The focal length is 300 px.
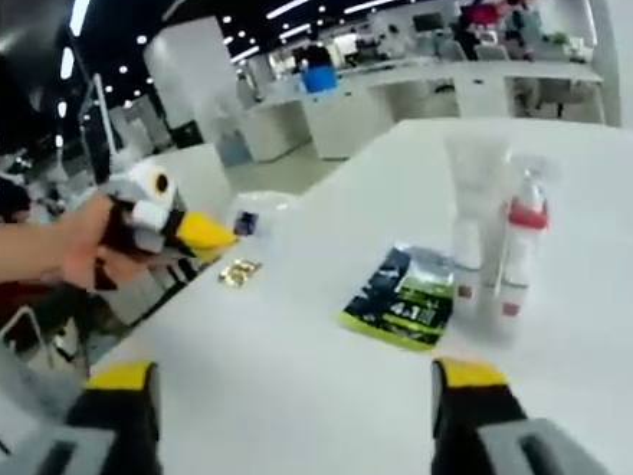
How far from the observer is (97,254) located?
252 mm

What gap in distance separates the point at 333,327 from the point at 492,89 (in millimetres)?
2145

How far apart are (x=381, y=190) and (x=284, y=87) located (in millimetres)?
3068

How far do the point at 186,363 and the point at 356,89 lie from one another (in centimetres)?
260.0

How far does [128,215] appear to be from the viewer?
24.0 centimetres

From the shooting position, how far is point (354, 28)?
4.564 m

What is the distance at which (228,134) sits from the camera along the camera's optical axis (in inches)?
159.06

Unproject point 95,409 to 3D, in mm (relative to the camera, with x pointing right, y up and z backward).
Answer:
(-66, -54, -62)

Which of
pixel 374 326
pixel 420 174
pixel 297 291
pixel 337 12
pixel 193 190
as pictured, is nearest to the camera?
pixel 374 326

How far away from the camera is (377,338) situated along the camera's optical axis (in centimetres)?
30.7

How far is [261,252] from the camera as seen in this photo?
0.533 m

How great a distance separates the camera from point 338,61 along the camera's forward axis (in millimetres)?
4725

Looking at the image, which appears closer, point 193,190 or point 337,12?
point 193,190

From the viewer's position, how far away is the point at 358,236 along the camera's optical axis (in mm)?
482

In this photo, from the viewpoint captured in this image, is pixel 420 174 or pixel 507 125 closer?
pixel 420 174

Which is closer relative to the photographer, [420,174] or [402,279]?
[402,279]

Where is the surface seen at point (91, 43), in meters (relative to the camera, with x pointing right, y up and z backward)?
(-2.992, 2.631, -2.556)

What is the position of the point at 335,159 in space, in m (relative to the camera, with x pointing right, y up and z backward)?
(0.206, 0.807, -3.029)

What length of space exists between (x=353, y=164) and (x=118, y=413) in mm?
760

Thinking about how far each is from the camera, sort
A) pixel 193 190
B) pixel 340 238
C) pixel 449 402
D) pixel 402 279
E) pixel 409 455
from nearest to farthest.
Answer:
pixel 449 402, pixel 409 455, pixel 402 279, pixel 340 238, pixel 193 190

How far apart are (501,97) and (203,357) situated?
2273 mm

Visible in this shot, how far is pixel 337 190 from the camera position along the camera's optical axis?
0.656 meters

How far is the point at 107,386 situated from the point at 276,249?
449 mm
